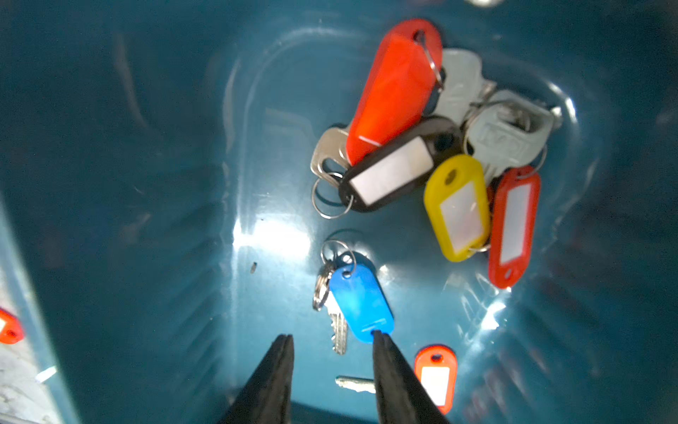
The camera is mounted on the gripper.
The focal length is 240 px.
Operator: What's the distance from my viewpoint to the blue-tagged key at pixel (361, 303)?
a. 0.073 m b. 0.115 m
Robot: b. 0.115 m
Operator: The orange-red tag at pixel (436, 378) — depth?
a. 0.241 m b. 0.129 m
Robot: b. 0.129 m
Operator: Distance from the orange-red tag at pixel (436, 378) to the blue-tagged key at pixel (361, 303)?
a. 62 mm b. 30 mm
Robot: a. 62 mm
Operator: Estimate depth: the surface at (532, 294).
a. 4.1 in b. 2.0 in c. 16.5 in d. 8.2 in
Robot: a. 4.1 in
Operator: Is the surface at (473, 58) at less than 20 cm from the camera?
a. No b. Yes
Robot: b. Yes
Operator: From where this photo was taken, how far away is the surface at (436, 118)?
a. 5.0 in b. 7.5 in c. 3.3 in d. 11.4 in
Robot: c. 3.3 in
